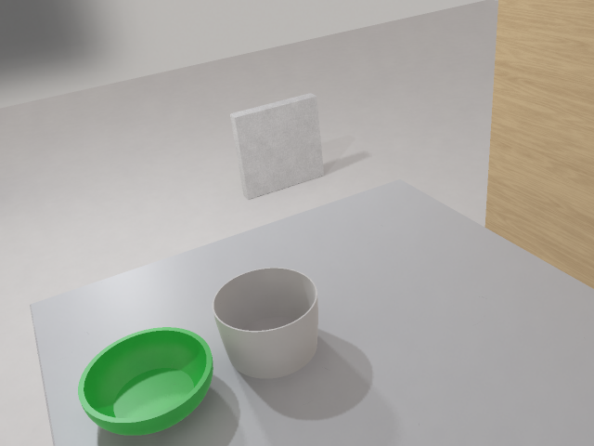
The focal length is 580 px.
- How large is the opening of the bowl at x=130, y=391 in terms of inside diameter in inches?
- 4.3in
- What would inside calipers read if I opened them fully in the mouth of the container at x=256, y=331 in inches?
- 3.8in
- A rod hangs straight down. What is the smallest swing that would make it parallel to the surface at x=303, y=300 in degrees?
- 6°
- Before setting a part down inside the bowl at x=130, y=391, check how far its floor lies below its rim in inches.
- 1.3in
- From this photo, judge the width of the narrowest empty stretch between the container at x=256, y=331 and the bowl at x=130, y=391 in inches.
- 0.6in
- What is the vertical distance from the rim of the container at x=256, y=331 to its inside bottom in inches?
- 2.3in
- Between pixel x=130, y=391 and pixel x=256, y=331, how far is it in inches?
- 5.5in
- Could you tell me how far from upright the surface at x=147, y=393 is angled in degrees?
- 90°
